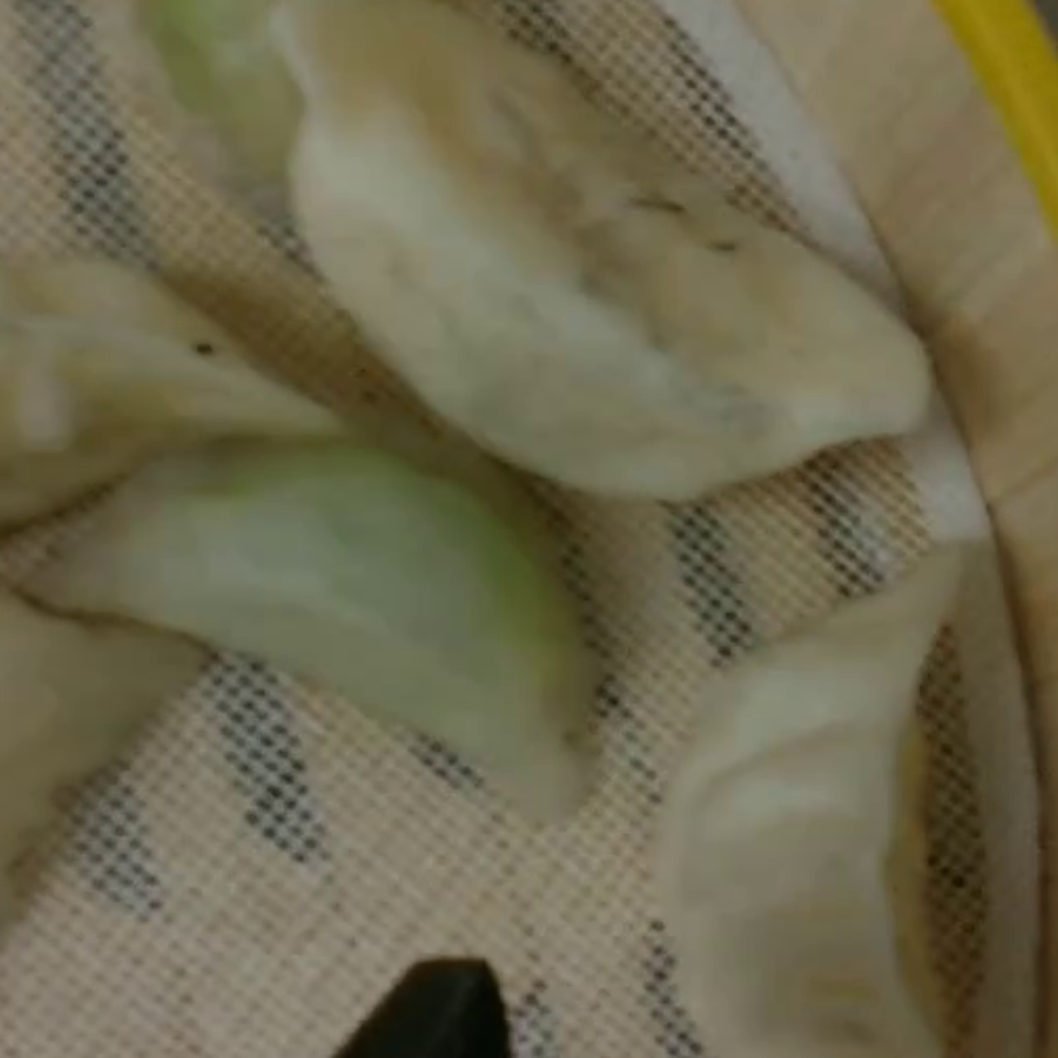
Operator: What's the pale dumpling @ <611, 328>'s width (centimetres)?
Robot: About 3.2 centimetres.
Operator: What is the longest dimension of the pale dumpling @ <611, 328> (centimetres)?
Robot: around 4.9 centimetres
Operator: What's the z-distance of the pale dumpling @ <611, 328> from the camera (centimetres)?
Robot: The pale dumpling @ <611, 328> sits about 15.3 centimetres away.
